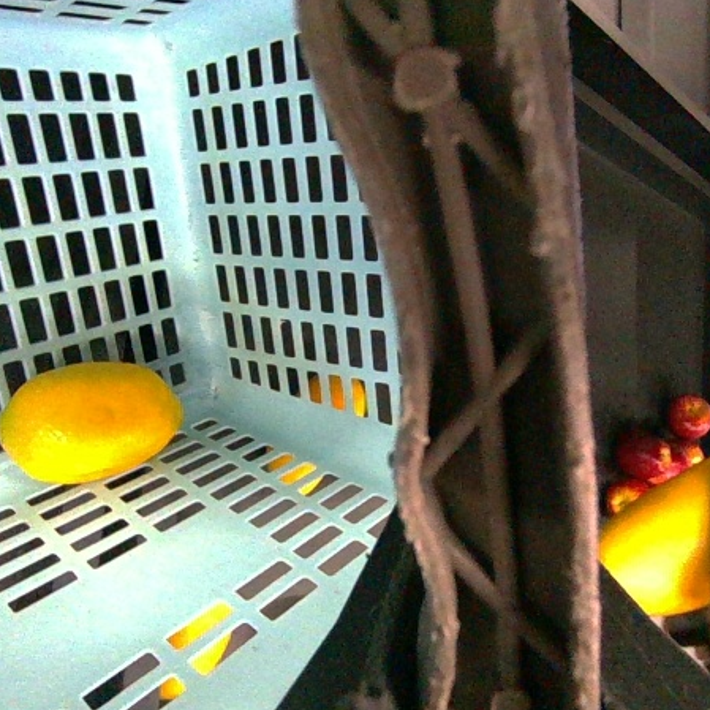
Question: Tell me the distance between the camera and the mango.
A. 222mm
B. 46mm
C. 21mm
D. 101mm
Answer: A

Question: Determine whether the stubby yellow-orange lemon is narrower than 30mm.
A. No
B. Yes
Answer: A

